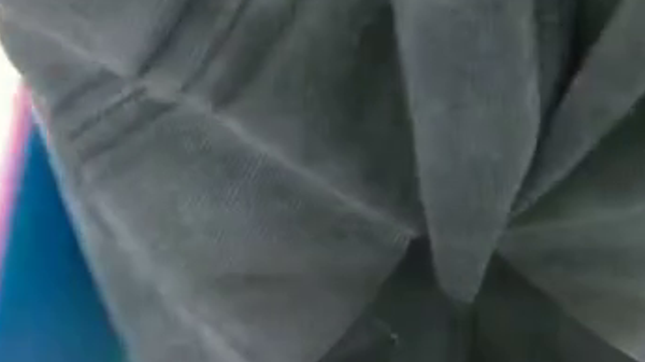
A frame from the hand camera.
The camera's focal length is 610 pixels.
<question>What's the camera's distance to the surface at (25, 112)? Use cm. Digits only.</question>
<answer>13.2</answer>
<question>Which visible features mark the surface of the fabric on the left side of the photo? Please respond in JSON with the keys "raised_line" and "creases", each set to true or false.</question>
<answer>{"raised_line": true, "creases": true}</answer>
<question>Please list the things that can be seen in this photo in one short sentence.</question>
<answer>The photo shows folded cloth, a blue area at the left edge, and a narrow pink strip beside it.</answer>
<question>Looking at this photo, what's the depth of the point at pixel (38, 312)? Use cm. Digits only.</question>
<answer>15.0</answer>
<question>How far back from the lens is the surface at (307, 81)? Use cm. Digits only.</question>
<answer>9.3</answer>
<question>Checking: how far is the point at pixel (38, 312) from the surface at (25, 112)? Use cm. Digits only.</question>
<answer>4.9</answer>
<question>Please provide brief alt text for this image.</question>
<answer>Close-up of folded dark grey fabric</answer>
